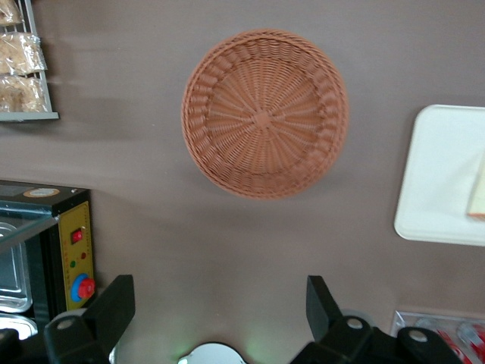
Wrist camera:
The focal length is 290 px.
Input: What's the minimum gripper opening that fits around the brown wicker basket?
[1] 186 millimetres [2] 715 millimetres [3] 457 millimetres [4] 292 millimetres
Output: [4]
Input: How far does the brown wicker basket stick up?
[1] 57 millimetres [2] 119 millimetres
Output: [1]
